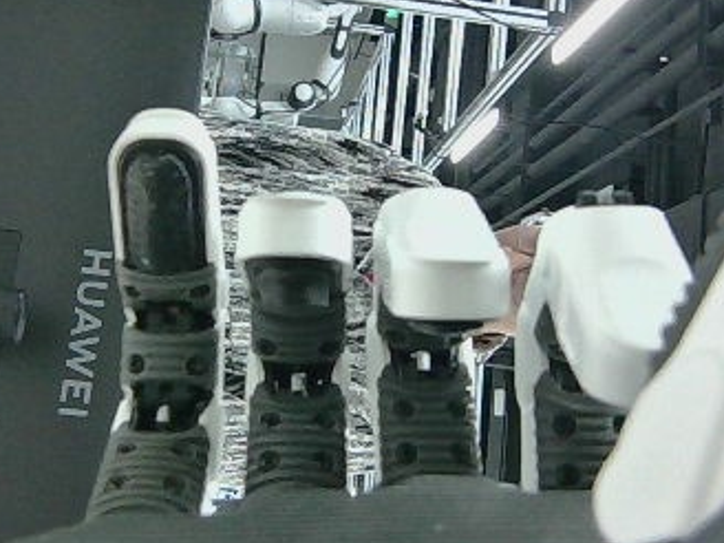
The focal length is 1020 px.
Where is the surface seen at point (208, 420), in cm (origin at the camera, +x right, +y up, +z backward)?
(-2.7, -2.6, -18.1)

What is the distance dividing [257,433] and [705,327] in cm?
10.4

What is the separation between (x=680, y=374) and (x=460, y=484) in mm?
35

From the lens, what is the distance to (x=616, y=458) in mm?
118

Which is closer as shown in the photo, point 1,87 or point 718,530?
point 718,530

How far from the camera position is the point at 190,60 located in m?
0.691

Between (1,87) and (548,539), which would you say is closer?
(548,539)

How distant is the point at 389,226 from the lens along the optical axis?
0.643ft

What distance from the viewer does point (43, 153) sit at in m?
0.670

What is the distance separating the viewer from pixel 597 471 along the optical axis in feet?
0.632

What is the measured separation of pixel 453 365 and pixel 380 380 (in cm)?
1.4

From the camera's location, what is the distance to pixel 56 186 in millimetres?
665

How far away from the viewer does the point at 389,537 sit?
0.119m

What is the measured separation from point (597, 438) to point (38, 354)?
0.512 meters

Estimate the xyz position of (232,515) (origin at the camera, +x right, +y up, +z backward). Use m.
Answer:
(-0.015, -0.029, -0.121)

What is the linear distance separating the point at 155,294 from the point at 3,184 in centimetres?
52.9

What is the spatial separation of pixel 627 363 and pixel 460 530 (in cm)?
6.2

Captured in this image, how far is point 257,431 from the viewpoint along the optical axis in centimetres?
19.5

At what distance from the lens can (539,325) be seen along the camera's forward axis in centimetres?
18.8

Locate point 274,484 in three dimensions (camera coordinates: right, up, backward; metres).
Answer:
(-0.016, -0.039, -0.188)
